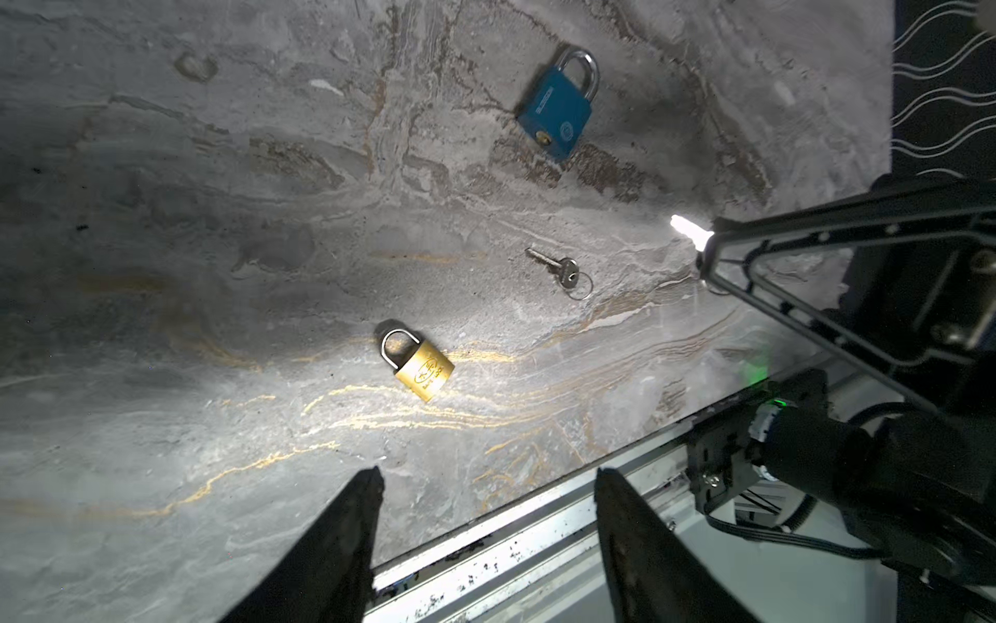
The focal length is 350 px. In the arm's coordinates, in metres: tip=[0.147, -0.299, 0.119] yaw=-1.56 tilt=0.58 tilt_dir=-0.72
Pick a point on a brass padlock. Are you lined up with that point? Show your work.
Brass padlock: at (427, 370)
Where the gripper would land: (409, 384)
Offset right in the image ≈ 0.009 m
Offset up in the image ≈ 0.007 m
Image right, in the arm's axes = (cos(yaw), sin(yaw)) = (cos(-1.56), sin(-1.56)) = (0.011, -1.000)
Image up, in the arm's axes = (-sin(yaw), cos(yaw)) = (1.000, 0.011)
Move = offset right × image right + offset up × image up = 0.009 × (0.011, -1.000) + 0.007 × (1.000, 0.011) = (0.007, -0.009) m
Goal = tip + move = (0.147, -0.299) + (0.007, -0.009) = (0.154, -0.308) m
Distance to move = √(0.007² + (-0.009)²) = 0.011 m
Lined up (within 0.02 m)? 0.011 < 0.02, so yes
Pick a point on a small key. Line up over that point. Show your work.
Small key: at (565, 267)
Where the gripper would land: (409, 384)
Offset right in the image ≈ 0.105 m
Offset up in the image ≈ 0.060 m
Image right, in the arm's axes = (cos(yaw), sin(yaw)) = (cos(-1.56), sin(-1.56)) = (0.011, -1.000)
Image up, in the arm's axes = (-sin(yaw), cos(yaw)) = (1.000, 0.011)
Move = offset right × image right + offset up × image up = 0.105 × (0.011, -1.000) + 0.060 × (1.000, 0.011) = (0.061, -0.104) m
Goal = tip + move = (0.147, -0.299) + (0.061, -0.104) = (0.208, -0.403) m
Distance to move = √(0.061² + (-0.104)²) = 0.121 m
Lined up before moving (within 0.02 m)? 0.121 ≥ 0.02, so no
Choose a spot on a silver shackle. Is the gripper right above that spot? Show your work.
Silver shackle: at (572, 53)
Where the gripper would land: (409, 384)
Offset right in the image ≈ 0.103 m
Offset up in the image ≈ 0.184 m
Image right, in the arm's axes = (cos(yaw), sin(yaw)) = (cos(-1.56), sin(-1.56)) = (0.011, -1.000)
Image up, in the arm's axes = (-sin(yaw), cos(yaw)) = (1.000, 0.011)
Move = offset right × image right + offset up × image up = 0.103 × (0.011, -1.000) + 0.184 × (1.000, 0.011) = (0.185, -0.101) m
Goal = tip + move = (0.147, -0.299) + (0.185, -0.101) = (0.332, -0.400) m
Distance to move = √(0.185² + (-0.101)²) = 0.211 m
Lined up (within 0.02 m)? 0.211 ≥ 0.02, so no
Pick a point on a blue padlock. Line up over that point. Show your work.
Blue padlock: at (555, 115)
Where the gripper would land: (409, 384)
Offset right in the image ≈ 0.085 m
Offset up in the image ≈ 0.143 m
Image right, in the arm's axes = (cos(yaw), sin(yaw)) = (cos(-1.56), sin(-1.56)) = (0.011, -1.000)
Image up, in the arm's axes = (-sin(yaw), cos(yaw)) = (1.000, 0.011)
Move = offset right × image right + offset up × image up = 0.085 × (0.011, -1.000) + 0.143 × (1.000, 0.011) = (0.144, -0.083) m
Goal = tip + move = (0.147, -0.299) + (0.144, -0.083) = (0.291, -0.382) m
Distance to move = √(0.144² + (-0.083)²) = 0.166 m
Lined up before moving (within 0.02 m)? 0.166 ≥ 0.02, so no
